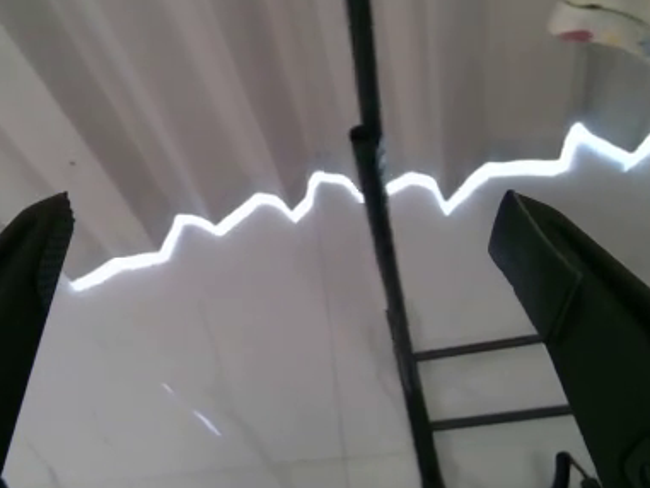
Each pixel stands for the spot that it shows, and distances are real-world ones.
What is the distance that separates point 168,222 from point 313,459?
0.71 meters

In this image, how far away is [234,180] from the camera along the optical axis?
1.46 m

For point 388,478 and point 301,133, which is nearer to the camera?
point 388,478

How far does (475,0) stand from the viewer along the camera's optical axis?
3.785 feet

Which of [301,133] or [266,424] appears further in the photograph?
[301,133]

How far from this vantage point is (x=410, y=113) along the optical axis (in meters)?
1.35

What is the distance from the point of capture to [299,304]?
4.169 ft

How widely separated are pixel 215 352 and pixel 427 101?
75.6 centimetres

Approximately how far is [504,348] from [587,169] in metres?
0.48

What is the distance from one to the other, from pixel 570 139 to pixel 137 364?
1.15 m

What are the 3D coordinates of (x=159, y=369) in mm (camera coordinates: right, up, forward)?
(-378, -287, 1228)

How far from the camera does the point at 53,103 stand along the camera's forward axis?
1172mm

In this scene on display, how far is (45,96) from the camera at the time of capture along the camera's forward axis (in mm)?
1153

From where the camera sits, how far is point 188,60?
3.922ft

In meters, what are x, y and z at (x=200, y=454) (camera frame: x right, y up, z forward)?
(-0.257, -0.432, 1.119)

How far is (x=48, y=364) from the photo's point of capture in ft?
4.13

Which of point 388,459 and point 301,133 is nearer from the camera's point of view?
point 388,459

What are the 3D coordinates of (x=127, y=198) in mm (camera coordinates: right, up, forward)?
(-529, 118, 1417)

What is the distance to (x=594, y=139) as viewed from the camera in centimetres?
139.4

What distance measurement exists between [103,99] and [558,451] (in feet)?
3.83

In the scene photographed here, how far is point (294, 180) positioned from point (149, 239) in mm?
410
